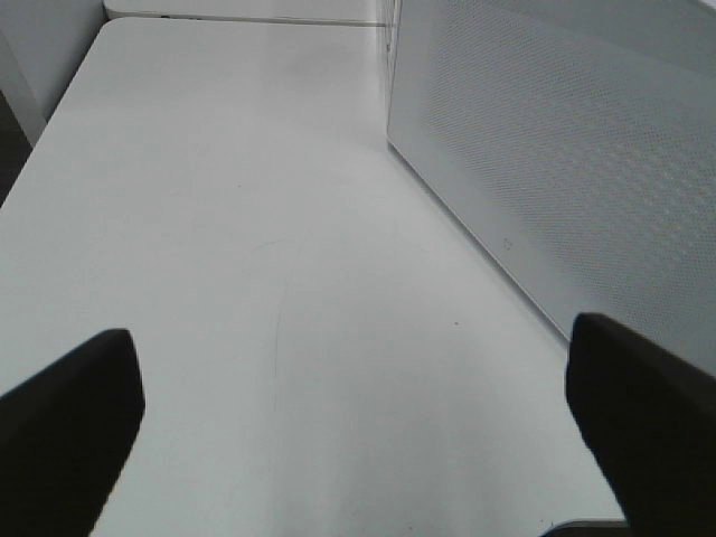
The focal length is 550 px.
**camera to pixel 383,442 distance pls
[A] 37cm [B] 23cm [C] 14cm**
[A] 37cm

**depth check: pixel 269,66 vs the white dotted panel seen at 558,145, which is farther
[A] the white dotted panel seen at 558,145 [B] pixel 269,66**
[B] pixel 269,66

**Camera-to-pixel 148,341 range?
[A] 152cm [B] 79cm [C] 41cm**
[C] 41cm

**How far is pixel 241,184 from where the picture was taken?
[A] 95cm [B] 53cm**
[B] 53cm

**For pixel 422,398 and pixel 619,39, whose distance to the camera is larger?
[A] pixel 619,39 [B] pixel 422,398**
[B] pixel 422,398

**Looking at this photo, what's the depth of pixel 227,332?
[A] 148cm [B] 42cm [C] 79cm [D] 22cm**
[B] 42cm

